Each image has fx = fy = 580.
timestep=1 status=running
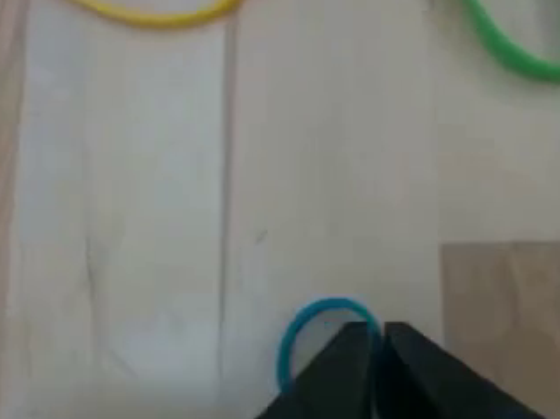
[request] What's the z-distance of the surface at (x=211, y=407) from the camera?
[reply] 0.105 m
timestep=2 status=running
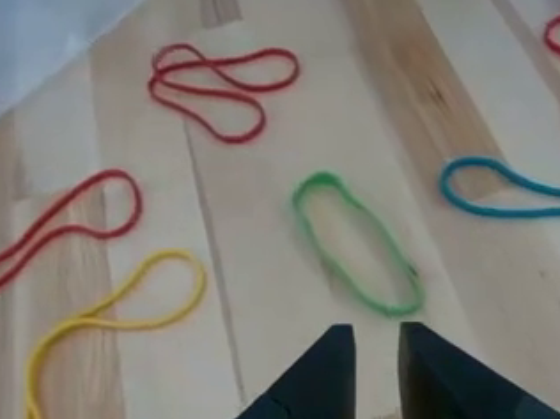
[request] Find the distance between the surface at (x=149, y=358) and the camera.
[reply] 0.227 m
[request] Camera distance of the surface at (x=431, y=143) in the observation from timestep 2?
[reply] 0.255 m
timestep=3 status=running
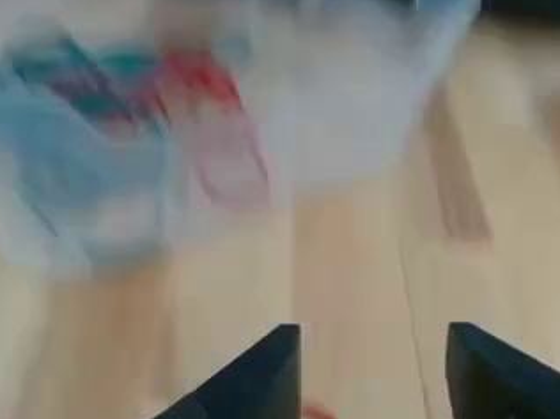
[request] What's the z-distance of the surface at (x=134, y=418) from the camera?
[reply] 0.168 m
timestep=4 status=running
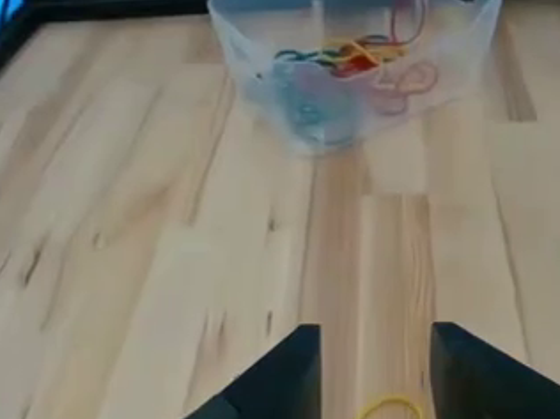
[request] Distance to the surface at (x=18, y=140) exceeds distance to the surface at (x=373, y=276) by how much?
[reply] 0.160 m
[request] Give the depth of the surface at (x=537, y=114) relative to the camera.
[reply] 0.428 m
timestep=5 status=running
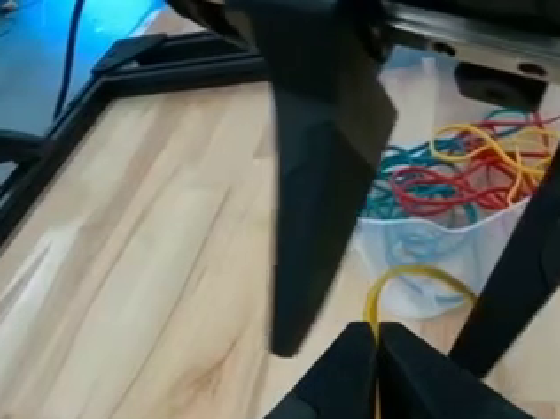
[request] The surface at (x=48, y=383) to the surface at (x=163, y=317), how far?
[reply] 0.074 m
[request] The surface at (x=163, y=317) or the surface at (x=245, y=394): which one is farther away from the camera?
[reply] the surface at (x=163, y=317)
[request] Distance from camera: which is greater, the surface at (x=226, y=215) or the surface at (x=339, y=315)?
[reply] the surface at (x=226, y=215)
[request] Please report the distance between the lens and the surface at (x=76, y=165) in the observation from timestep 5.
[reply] 0.505 m
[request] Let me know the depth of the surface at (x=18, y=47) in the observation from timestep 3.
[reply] 0.293 m
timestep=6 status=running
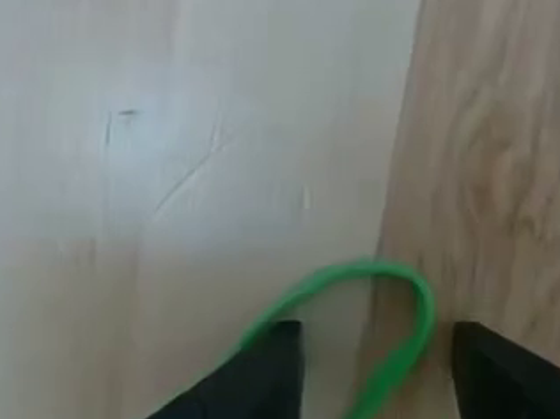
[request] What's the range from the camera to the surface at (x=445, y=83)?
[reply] 0.103 m
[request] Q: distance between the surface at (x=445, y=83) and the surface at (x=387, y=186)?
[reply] 0.021 m
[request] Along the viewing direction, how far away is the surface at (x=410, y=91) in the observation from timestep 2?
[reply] 0.275 m
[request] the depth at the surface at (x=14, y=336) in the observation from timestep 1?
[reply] 0.112 m
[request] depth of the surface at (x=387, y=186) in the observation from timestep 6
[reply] 0.106 m
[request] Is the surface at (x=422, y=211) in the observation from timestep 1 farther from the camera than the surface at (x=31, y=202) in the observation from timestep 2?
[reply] nope
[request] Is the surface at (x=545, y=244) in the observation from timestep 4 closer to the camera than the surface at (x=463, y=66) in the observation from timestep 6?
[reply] nope
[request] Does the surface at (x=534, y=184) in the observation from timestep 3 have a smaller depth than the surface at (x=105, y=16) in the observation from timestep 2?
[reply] yep
